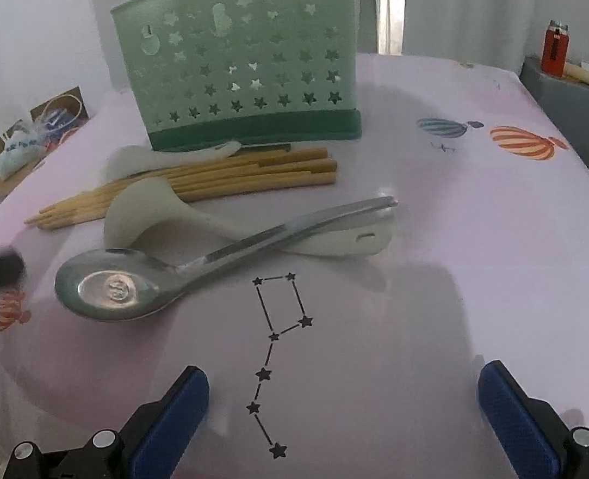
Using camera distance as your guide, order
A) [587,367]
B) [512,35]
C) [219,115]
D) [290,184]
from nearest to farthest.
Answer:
1. [587,367]
2. [290,184]
3. [219,115]
4. [512,35]

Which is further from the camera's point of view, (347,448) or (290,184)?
(290,184)

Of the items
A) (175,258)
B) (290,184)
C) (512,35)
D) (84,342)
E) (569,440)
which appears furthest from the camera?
(512,35)

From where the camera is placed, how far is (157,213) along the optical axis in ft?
0.572

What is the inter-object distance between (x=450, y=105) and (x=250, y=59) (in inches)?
7.90

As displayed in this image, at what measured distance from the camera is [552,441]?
1.94 inches

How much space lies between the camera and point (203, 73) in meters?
0.224

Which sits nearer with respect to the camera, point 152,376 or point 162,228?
point 152,376

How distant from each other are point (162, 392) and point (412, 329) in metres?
0.105

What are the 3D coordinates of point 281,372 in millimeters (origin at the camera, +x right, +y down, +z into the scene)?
(-6, 49, 119)

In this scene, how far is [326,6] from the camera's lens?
0.184m

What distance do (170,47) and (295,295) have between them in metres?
0.204

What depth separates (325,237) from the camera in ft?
0.541

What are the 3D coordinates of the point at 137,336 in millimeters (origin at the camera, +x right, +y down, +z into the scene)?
(-74, 42, 140)

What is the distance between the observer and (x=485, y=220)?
0.537 ft

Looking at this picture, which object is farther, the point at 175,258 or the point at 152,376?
the point at 175,258

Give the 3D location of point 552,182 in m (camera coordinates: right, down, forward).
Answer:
(0.180, -0.047, 0.184)

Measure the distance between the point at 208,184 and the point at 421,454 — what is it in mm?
193

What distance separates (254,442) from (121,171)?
0.251m

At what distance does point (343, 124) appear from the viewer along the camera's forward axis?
0.243 m

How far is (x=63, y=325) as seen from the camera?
0.150 m

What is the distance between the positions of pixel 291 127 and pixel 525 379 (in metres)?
0.225

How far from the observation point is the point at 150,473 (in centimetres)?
6.2
